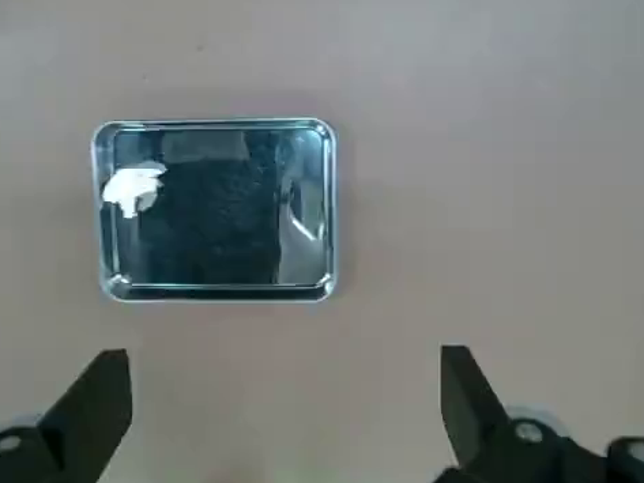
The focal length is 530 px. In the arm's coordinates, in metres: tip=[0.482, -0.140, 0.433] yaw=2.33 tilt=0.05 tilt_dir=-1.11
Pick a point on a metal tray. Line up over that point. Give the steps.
Metal tray: at (215, 210)
Going straight down, the gripper lands at: (330, 175)
Gap right in the picture ≈ -0.129 m
Gap up in the picture ≈ -0.037 m
Picture right, in the arm's axes = (cos(yaw), sin(yaw)) = (cos(2.33), sin(2.33)) = (-0.688, 0.725)
Picture up, in the arm's axes = (-sin(yaw), cos(yaw)) = (-0.725, -0.688)
Move = gap right × picture right + gap up × picture up = -0.129 × (-0.688, 0.725) + (-0.037) × (-0.725, -0.688) = (0.116, -0.068) m
New position = tip + move = (0.482, -0.140) + (0.116, -0.068) = (0.598, -0.208) m
Length of the move = √(0.116² + (-0.068)²) = 0.134 m
Lined up already (within 0.02 m)? 0.134 ≥ 0.02, so no
